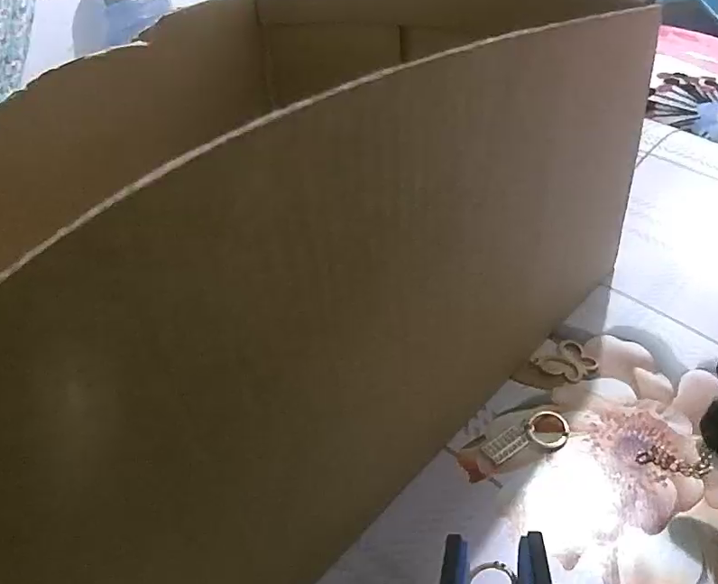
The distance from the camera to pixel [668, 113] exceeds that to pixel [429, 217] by 206 millimetres.
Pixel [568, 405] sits 162 millimetres from the camera.
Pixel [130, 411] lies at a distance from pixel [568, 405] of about 135 millimetres.
